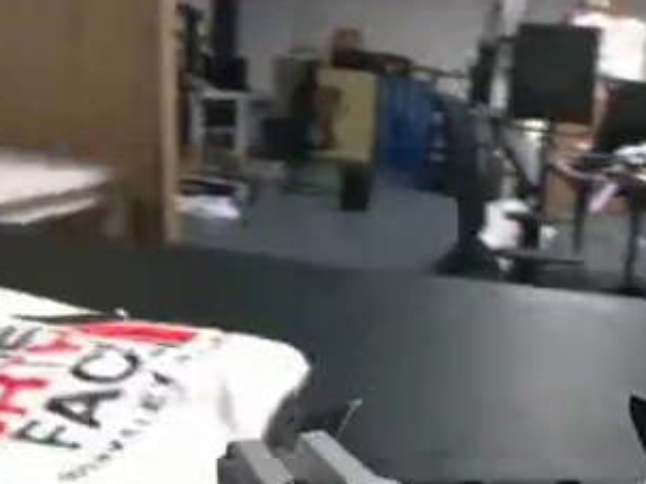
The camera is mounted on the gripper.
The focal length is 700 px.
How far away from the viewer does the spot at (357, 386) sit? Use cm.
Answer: I'd estimate 46.7 cm.
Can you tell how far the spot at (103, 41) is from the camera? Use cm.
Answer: 167.1 cm.
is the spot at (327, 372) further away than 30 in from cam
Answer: no
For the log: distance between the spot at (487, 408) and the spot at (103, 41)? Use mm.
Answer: 1472 mm or so.
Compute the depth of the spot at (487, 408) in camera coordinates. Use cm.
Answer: It's roughly 43.1 cm from the lens.
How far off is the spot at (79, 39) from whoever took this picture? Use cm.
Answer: The camera is 167.8 cm from the spot at (79, 39).
